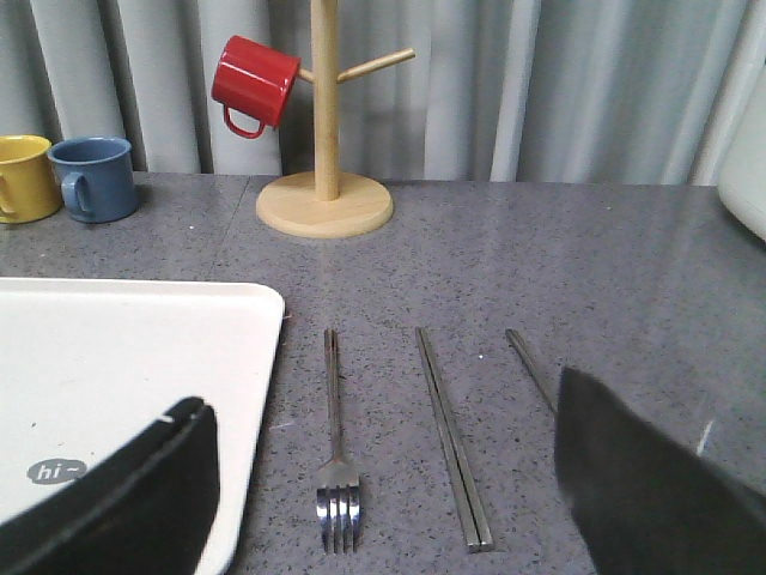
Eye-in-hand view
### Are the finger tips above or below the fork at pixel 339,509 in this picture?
above

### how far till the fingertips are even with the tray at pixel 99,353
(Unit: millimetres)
about 281 millimetres

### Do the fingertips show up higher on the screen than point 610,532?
yes

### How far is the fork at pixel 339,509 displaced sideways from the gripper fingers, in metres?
0.026 metres left

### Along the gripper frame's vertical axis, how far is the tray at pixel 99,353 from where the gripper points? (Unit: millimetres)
133 millimetres down

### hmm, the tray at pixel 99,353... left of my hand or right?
left

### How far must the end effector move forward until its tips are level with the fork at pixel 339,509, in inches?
about 6.4 inches

